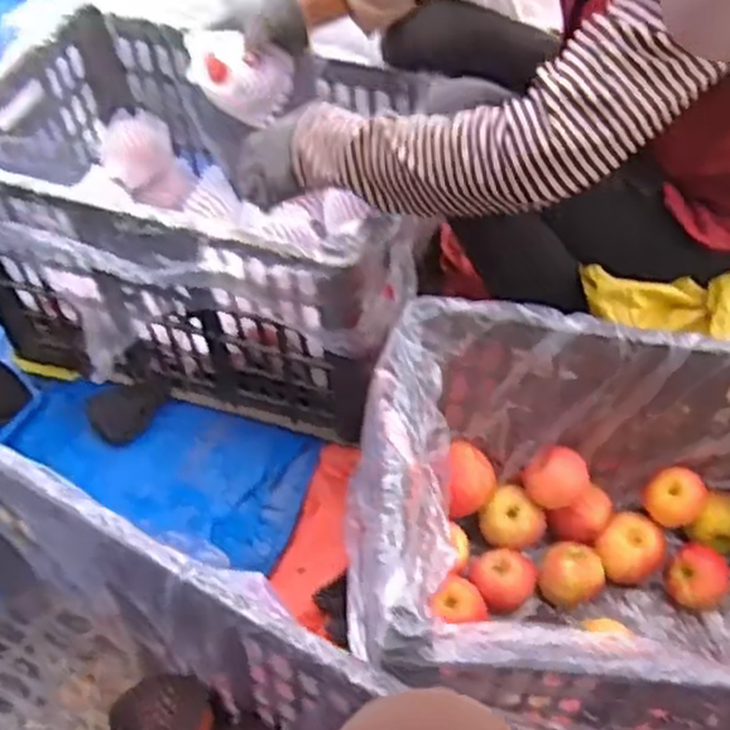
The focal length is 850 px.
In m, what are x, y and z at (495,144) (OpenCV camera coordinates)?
(0.111, -0.182, 0.729)

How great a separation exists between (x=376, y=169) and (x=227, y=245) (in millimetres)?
167

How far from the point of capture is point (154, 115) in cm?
124.2

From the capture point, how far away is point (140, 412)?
110.4 cm

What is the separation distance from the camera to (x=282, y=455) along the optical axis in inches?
41.42

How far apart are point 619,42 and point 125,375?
2.353 ft

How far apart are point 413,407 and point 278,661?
22.9cm

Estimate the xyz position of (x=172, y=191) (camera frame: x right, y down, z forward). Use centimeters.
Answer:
(-26.3, -23.7, 126.7)

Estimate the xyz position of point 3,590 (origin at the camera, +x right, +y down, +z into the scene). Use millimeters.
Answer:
(-360, 229, 879)

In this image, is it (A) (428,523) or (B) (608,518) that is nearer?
(A) (428,523)

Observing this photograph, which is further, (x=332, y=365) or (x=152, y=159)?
(x=152, y=159)

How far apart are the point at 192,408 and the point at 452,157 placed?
520 mm

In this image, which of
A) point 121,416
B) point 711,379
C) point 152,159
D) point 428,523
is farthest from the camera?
point 152,159

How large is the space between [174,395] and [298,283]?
11.87 inches

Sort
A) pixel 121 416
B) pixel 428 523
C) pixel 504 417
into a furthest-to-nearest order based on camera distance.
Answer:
pixel 121 416
pixel 504 417
pixel 428 523

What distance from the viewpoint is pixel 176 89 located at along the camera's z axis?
1.209m

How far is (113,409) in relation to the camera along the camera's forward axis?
43.29 inches

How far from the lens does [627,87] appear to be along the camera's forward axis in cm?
71.3

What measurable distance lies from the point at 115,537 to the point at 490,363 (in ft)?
1.227

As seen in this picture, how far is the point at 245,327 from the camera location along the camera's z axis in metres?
0.990

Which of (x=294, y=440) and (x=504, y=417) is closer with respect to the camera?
(x=504, y=417)

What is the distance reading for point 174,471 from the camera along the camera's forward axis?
103.8cm

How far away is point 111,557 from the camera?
0.672 metres
